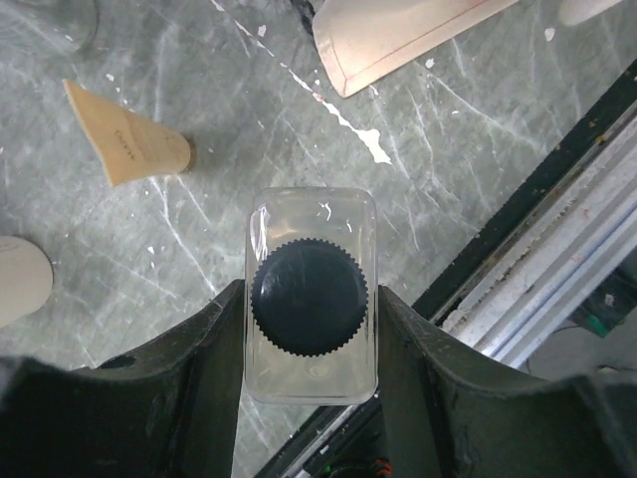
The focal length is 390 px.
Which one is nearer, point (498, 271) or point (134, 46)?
point (134, 46)

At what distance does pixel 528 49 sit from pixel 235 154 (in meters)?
0.27

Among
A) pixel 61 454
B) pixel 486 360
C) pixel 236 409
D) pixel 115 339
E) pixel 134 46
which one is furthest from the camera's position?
pixel 115 339

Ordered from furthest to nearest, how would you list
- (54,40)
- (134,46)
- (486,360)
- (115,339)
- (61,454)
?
1. (115,339)
2. (134,46)
3. (54,40)
4. (486,360)
5. (61,454)

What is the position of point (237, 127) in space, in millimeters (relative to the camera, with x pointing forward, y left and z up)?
(326, 67, 95)

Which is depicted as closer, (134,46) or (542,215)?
(134,46)

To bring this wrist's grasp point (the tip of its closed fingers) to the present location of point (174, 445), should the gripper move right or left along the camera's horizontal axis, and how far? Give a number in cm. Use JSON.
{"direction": "left", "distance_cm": 2.7}

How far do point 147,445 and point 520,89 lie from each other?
0.38 m

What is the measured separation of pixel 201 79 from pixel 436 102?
19.8 cm

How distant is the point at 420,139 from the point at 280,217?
24.2cm

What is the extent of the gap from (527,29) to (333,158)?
0.648 ft

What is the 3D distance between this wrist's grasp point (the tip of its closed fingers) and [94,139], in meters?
0.13

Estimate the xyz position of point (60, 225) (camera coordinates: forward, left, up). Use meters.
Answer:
(0.329, 0.219, 0.014)

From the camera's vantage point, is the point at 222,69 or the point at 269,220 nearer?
the point at 269,220

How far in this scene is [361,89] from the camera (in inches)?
12.80

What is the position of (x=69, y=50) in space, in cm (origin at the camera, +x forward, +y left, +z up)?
(29.9, 19.3, 14.9)

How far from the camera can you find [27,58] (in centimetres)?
30.8

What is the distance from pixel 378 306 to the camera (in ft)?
0.41

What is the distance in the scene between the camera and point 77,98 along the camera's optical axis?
186mm

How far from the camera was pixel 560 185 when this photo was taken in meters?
0.36

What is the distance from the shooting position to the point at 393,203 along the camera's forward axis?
1.130 ft

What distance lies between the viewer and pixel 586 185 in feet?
1.16

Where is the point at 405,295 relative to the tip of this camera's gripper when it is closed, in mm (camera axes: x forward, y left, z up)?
(209, -80, -31)

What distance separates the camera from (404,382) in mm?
84

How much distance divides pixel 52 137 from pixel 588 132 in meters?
0.47

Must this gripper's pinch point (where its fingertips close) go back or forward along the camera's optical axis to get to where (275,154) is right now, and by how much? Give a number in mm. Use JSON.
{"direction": "forward", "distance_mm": 182}

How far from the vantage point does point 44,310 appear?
13.36 inches
